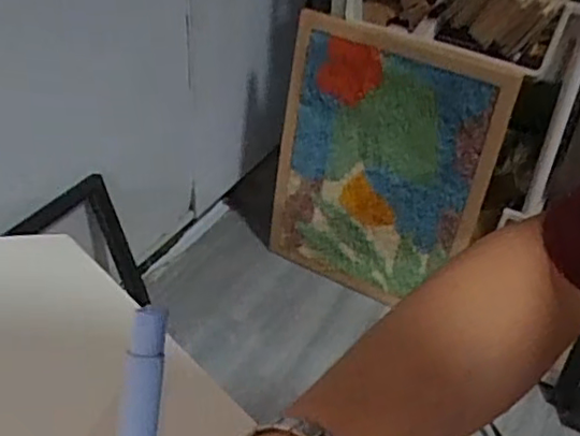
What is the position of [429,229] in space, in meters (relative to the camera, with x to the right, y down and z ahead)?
(0.183, 0.015, 0.891)

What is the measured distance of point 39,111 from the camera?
2.669 feet

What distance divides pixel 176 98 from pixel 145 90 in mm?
75

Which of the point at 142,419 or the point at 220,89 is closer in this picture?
the point at 142,419

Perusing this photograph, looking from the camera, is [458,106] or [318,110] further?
[318,110]

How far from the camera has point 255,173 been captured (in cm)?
111.2

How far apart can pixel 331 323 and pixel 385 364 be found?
0.65 metres

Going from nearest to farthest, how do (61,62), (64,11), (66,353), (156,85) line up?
1. (66,353)
2. (64,11)
3. (61,62)
4. (156,85)

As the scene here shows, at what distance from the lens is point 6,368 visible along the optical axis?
0.35 meters

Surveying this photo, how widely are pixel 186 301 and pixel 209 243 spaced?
14.9 centimetres

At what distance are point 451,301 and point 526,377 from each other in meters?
0.07

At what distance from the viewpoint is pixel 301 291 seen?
3.262ft

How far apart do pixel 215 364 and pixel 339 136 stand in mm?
335

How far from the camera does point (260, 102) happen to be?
3.659 feet

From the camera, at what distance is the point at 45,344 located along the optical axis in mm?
371

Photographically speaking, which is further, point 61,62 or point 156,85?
point 156,85

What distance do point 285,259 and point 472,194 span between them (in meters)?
0.33

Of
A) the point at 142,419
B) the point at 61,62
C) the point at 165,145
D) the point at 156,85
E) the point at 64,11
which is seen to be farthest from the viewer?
the point at 165,145

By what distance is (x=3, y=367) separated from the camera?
0.35 m

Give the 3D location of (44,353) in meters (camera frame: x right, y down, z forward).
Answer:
(-0.132, 0.073, 0.363)

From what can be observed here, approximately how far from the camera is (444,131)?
0.81m

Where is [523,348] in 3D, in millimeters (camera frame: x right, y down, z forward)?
(120, 67, 348)

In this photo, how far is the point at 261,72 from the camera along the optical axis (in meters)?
1.06
